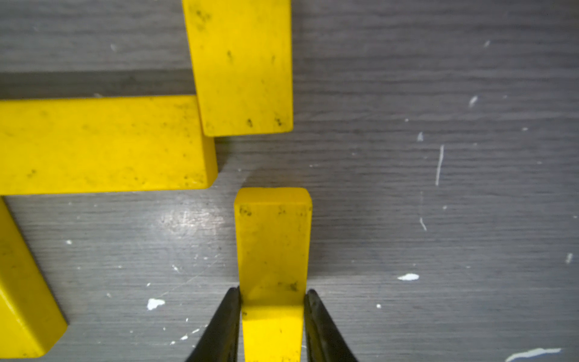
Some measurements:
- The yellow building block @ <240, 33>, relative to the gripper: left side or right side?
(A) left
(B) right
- (A) left
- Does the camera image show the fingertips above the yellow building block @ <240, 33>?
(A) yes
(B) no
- (B) no
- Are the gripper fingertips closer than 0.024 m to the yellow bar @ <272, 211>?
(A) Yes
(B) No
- (B) No
